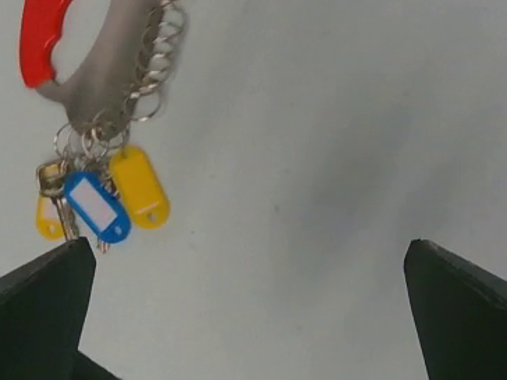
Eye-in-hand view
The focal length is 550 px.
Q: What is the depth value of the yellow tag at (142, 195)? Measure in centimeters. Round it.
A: 31cm
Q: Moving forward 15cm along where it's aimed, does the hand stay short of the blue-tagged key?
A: nope
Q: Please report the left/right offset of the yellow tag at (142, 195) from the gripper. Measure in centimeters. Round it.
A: 6cm left
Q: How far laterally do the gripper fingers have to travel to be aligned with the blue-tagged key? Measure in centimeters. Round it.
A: 9cm left
